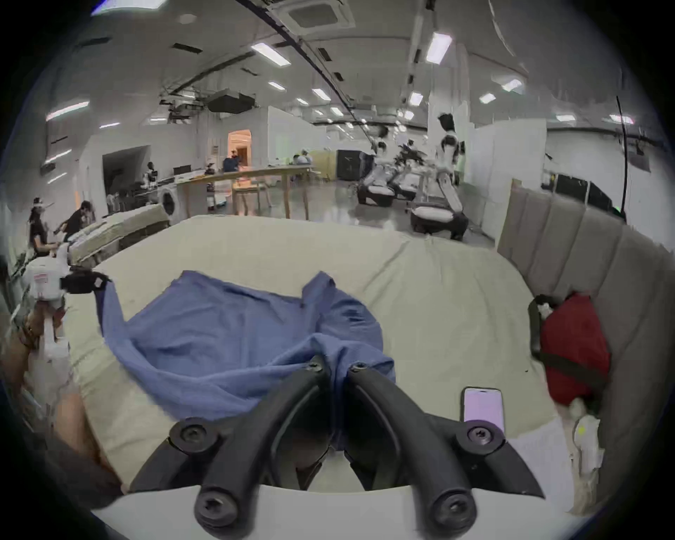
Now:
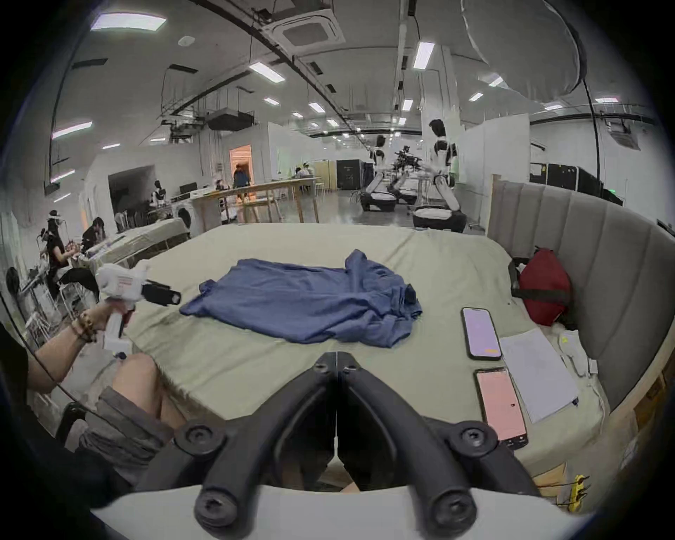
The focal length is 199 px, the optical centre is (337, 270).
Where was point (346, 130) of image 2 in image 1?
[350, 120]
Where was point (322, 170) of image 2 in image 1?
[321, 159]
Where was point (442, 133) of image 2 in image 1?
[451, 128]
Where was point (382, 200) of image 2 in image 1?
[379, 194]
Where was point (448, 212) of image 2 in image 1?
[450, 213]
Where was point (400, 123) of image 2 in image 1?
[406, 117]
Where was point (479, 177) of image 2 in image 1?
[485, 179]
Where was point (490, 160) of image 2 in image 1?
[499, 162]
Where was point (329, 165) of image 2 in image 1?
[329, 154]
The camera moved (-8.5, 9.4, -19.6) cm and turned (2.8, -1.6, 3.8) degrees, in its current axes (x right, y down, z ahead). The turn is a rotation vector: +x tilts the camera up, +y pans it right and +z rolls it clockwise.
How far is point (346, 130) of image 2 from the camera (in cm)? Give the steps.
In image 1: (350, 120)
Lens distortion: too large to triangulate
Estimated depth: about 700.0 cm
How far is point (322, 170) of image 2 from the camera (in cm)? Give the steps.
In image 1: (321, 159)
Lens distortion: too large to triangulate
Estimated depth: about 739.8 cm
